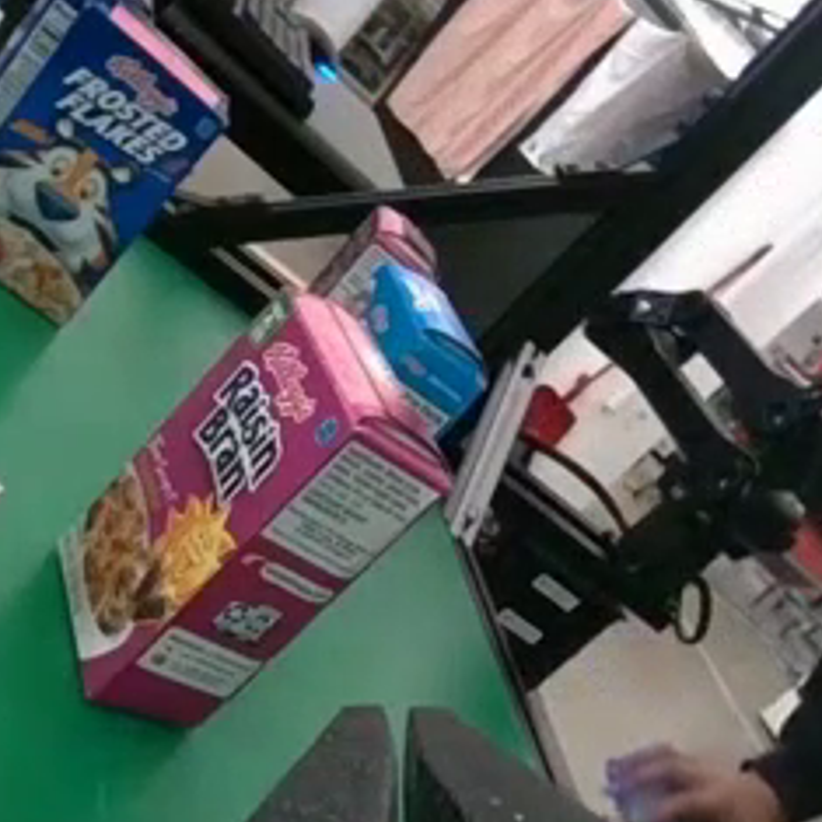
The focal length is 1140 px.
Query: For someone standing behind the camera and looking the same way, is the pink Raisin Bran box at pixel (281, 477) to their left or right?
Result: Left.
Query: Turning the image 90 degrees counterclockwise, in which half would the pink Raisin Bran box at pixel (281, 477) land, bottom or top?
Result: Bottom.
